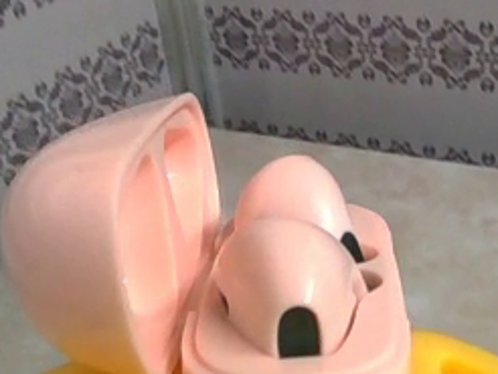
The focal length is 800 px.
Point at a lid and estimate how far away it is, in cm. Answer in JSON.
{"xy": [110, 227], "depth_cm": 6.5}
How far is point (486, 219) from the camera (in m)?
0.620
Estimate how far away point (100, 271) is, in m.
0.066
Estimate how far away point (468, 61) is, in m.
0.734
